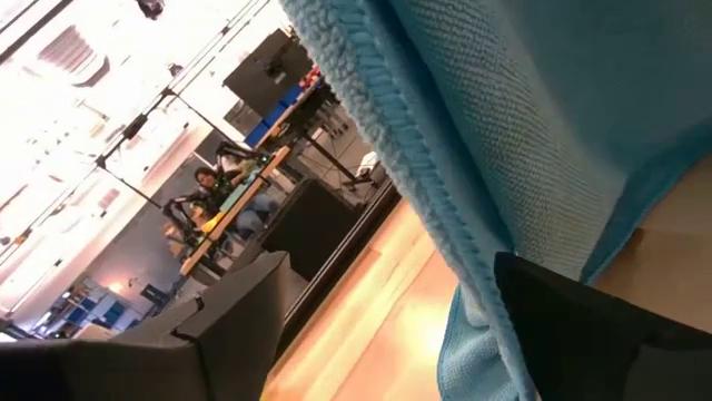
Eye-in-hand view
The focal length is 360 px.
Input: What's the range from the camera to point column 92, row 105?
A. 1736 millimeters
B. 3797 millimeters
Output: B.
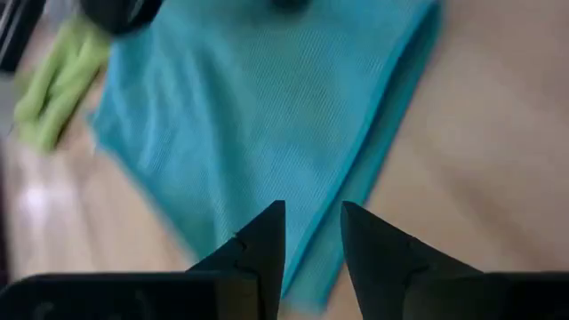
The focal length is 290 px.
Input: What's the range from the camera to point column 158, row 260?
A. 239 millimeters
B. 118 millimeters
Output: A.
